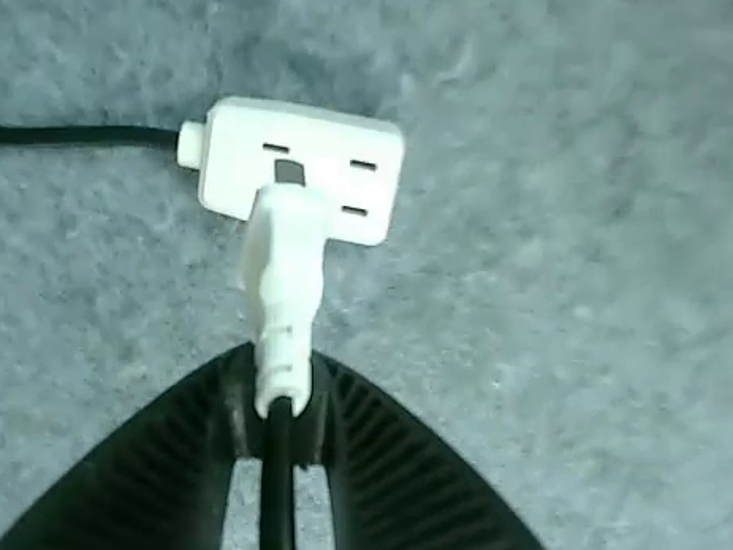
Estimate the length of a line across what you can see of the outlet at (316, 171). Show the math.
Real size ≈ 5.7 cm
Edge pixels: (178, 143), (396, 188)
Size in pixels = √((396 - 178)² + (188 - 143)²) = 223 px
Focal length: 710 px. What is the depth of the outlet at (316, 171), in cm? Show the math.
Distance from the camera = focal length × real size / size in pixels = 710 × 5.7 / 223 = 18.1 cm
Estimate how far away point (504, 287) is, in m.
0.209
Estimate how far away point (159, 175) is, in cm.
19.5
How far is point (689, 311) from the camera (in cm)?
21.4
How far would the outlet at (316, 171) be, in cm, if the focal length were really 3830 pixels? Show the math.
Distance from the camera = focal length × real size / size in pixels = 3830 × 5.7 / 223 = 97.9 cm
